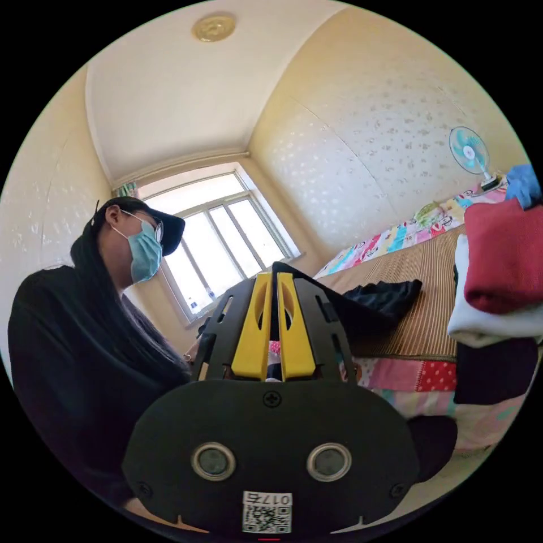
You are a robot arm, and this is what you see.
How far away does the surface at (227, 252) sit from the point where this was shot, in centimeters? 209 cm
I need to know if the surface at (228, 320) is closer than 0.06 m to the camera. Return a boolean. false
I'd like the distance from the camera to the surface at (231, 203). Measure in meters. 2.32 m
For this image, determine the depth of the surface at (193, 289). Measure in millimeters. 1809 mm
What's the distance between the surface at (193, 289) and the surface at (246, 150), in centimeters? 264 cm
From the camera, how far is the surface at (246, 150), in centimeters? 241 cm
